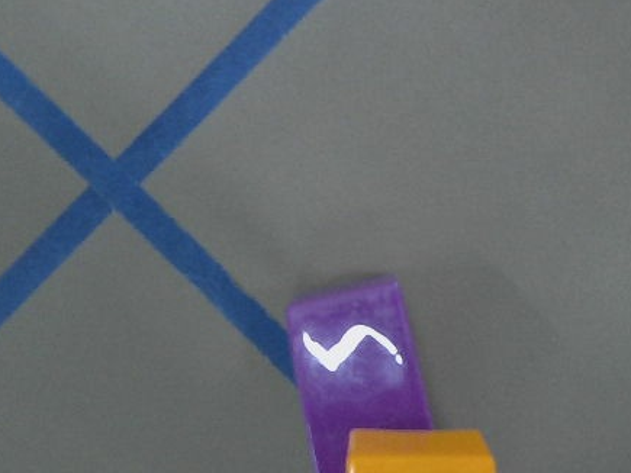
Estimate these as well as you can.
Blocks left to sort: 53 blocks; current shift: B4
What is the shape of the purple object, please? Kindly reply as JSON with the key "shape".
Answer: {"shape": "rectangular"}
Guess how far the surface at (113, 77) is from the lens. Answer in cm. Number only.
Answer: 19.7
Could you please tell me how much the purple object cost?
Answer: I'm sorry, but the price of the purple object can't be told from a photo.
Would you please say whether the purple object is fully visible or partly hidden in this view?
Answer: It is partly hidden, with its lower part out of view.
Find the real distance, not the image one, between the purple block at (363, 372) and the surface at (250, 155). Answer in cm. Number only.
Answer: 7.0
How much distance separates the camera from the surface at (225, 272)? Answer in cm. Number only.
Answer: 19.7
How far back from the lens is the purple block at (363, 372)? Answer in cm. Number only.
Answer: 17.2
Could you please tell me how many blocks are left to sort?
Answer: There are 53 blocks left to sort.
